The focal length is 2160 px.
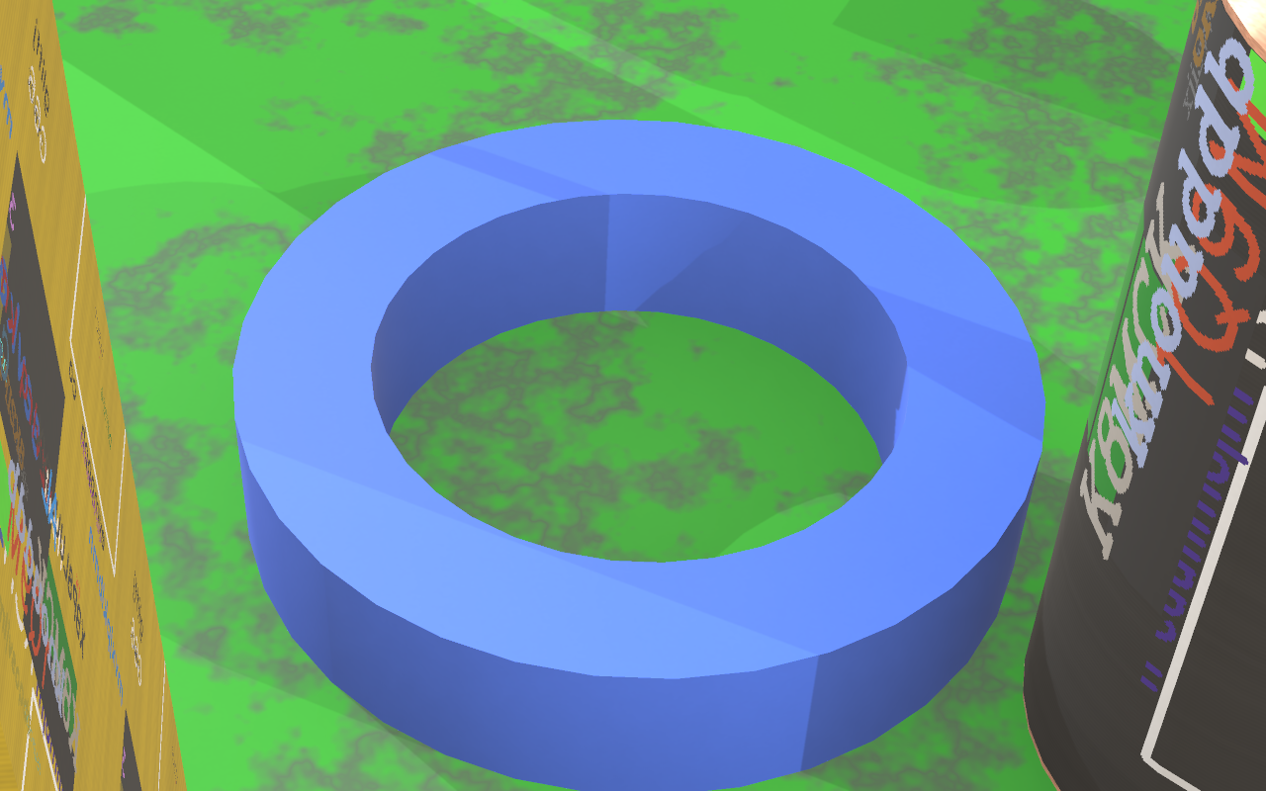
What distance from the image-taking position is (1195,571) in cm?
23.7

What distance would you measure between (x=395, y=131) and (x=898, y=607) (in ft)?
0.494

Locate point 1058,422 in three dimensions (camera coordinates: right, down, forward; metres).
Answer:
(0.066, 0.004, 0.335)

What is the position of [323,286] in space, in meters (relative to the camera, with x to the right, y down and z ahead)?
(-0.045, -0.016, 0.314)

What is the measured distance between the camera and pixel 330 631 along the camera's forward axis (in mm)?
284

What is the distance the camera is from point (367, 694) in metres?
0.287

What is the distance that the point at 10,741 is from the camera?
0.462 feet

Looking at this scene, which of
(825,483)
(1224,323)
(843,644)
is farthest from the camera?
(825,483)

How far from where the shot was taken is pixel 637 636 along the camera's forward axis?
0.883 ft

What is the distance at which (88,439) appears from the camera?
0.603ft

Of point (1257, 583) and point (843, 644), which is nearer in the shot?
point (1257, 583)

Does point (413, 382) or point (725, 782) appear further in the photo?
point (413, 382)

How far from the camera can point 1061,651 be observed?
0.886ft

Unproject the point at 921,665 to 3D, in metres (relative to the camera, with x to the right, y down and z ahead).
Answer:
(0.038, 0.036, 0.285)

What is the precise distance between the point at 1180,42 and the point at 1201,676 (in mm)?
198

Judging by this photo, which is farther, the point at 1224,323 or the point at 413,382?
the point at 413,382

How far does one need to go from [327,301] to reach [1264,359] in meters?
0.144

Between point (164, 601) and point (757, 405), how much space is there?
0.095 m

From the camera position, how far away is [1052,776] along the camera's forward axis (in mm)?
279

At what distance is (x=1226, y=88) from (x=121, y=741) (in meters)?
0.121

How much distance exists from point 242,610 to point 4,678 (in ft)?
0.531

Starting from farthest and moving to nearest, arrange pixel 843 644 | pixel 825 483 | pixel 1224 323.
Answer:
pixel 825 483, pixel 843 644, pixel 1224 323

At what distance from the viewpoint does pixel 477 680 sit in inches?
10.66
